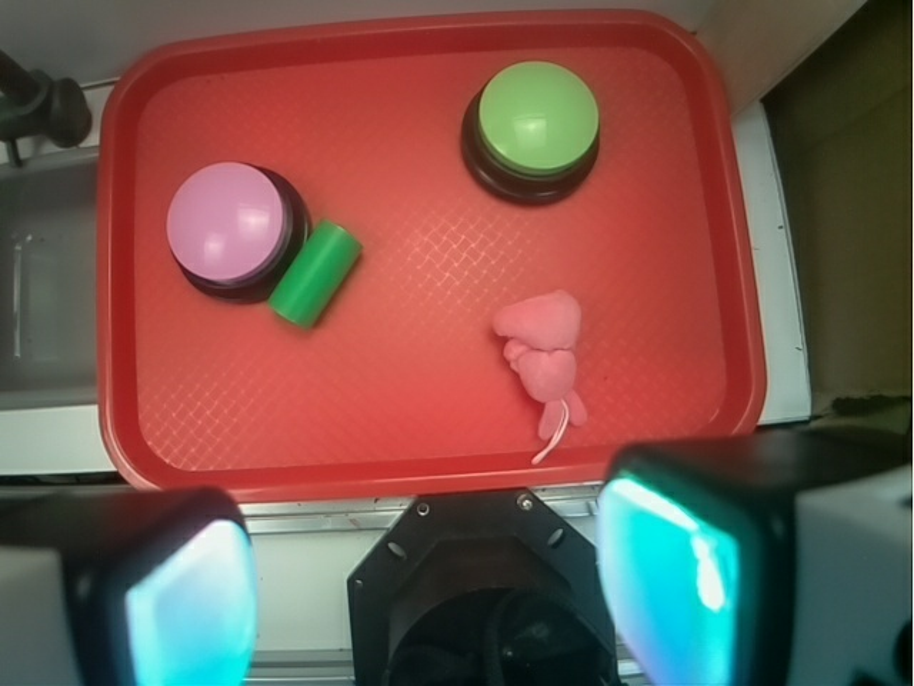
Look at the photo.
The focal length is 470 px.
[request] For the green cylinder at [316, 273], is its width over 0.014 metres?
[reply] yes
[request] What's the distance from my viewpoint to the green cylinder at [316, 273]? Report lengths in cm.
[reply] Roughly 26.9 centimetres from the viewpoint.
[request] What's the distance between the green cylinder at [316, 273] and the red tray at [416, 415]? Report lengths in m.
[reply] 0.103 metres or so.
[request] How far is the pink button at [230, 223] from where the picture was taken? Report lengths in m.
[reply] I'd say 0.262 metres.
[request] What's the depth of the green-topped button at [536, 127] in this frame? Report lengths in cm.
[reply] It's roughly 27.3 centimetres from the lens.
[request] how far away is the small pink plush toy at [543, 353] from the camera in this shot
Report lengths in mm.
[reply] Its depth is about 266 millimetres.
